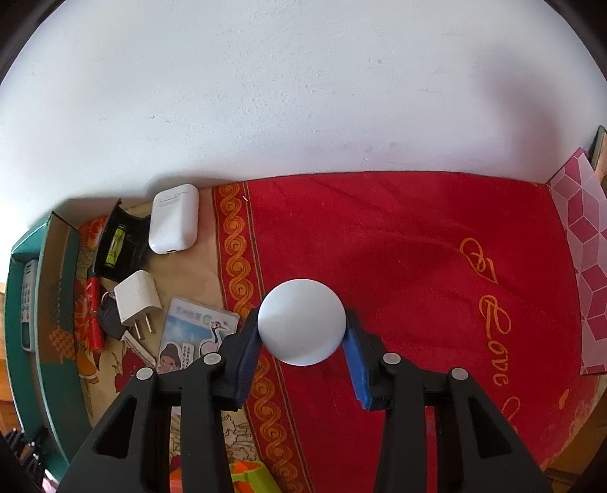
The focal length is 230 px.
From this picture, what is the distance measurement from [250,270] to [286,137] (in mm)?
98

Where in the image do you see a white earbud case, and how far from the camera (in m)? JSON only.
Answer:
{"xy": [173, 219], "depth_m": 0.160}

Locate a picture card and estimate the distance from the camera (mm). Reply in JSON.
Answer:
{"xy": [194, 334], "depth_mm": 144}

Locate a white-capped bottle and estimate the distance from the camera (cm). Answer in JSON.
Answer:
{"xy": [302, 321], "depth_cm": 10.1}

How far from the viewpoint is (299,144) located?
0.516 feet

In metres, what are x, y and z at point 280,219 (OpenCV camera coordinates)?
(-0.017, -0.026, 0.172)

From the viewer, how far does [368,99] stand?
0.125 metres

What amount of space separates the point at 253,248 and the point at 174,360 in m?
0.103

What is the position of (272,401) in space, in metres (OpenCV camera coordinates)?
(-0.019, 0.095, 0.127)

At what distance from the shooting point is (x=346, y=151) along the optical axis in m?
0.167

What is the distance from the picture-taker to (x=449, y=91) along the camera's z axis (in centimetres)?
11.2

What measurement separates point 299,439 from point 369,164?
8.40 inches

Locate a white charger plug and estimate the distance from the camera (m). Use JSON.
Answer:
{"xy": [137, 298], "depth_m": 0.136}

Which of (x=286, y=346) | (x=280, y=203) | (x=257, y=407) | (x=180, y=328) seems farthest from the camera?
(x=280, y=203)

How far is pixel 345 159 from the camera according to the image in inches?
6.85

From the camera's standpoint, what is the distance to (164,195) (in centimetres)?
16.8

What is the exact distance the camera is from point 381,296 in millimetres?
150

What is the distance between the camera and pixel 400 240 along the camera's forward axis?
6.47 inches

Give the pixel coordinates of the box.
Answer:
(46, 357)

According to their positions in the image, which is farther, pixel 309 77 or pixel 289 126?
pixel 289 126

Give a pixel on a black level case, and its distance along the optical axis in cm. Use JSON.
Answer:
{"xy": [120, 243], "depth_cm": 16.0}

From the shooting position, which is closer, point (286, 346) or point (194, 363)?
point (194, 363)

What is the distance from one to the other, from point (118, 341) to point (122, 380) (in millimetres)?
34
